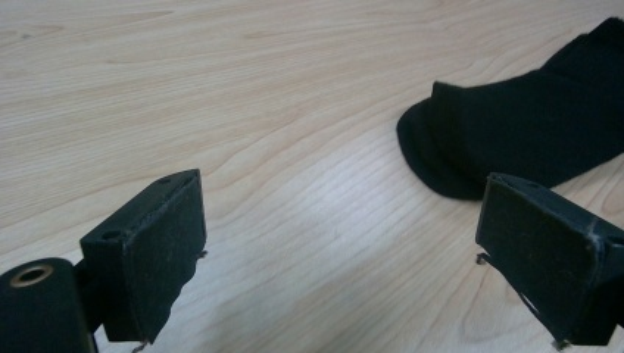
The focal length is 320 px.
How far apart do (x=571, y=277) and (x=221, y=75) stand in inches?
7.70

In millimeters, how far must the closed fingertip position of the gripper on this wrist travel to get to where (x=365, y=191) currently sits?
48

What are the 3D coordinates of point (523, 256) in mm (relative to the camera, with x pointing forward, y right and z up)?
(79, 53, -20)

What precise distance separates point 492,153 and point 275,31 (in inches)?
6.91

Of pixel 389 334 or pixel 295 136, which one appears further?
pixel 295 136

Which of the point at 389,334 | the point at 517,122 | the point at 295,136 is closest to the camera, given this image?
the point at 389,334

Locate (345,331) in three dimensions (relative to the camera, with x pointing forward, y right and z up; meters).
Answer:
(0.117, 0.012, -0.057)

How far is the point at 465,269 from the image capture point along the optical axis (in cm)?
13.8

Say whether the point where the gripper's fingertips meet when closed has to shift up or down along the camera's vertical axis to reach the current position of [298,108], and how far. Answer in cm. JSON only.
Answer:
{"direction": "up", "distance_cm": 4.9}

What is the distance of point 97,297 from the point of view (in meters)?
0.062

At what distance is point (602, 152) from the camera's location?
0.194 m

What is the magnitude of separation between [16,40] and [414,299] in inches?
10.74

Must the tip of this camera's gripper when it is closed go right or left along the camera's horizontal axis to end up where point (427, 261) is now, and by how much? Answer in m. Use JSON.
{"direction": "right", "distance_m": 0.041}

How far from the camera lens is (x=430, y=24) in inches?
11.26

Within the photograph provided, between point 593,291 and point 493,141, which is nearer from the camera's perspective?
point 593,291

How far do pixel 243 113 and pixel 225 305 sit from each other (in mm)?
106

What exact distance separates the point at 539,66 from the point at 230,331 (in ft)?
0.985

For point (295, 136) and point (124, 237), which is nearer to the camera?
point (124, 237)

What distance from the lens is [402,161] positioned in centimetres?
17.5

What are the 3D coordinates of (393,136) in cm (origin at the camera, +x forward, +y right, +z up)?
(18.6, 4.7, 2.4)

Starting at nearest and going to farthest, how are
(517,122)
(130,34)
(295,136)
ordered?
(295,136)
(517,122)
(130,34)

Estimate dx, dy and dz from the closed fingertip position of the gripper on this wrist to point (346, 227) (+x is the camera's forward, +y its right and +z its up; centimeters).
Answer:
(3.1, 0.6, -1.5)

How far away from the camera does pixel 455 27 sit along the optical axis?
0.288 metres

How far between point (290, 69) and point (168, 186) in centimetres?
15.2

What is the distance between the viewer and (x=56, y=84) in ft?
0.589

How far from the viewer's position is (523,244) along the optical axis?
0.079 m

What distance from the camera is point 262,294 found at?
0.122m
